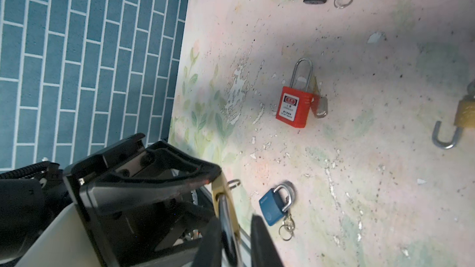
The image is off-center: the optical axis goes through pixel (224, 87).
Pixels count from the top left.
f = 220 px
Q: Give me the position of the red padlock, taking the gripper's closed fingertip point as the reference, in inches along the camera axes (x right, y down, z forward).
A: (3.3, -2.0, 7.7)
